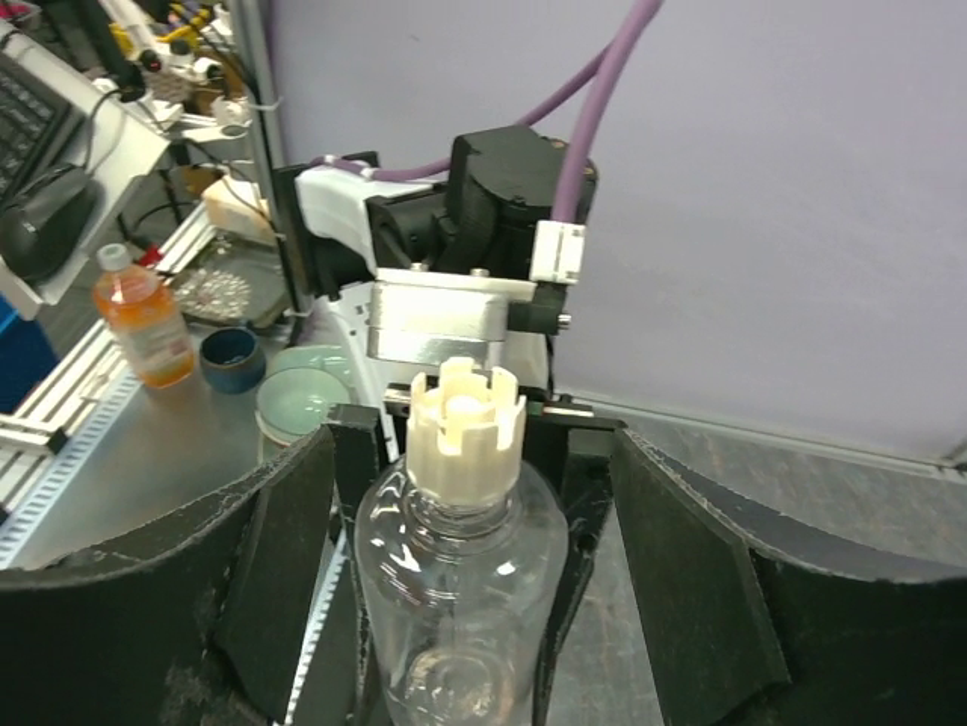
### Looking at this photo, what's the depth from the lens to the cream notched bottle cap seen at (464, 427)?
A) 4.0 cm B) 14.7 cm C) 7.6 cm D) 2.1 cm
B)

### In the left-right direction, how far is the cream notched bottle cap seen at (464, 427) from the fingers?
left by 0.2 cm

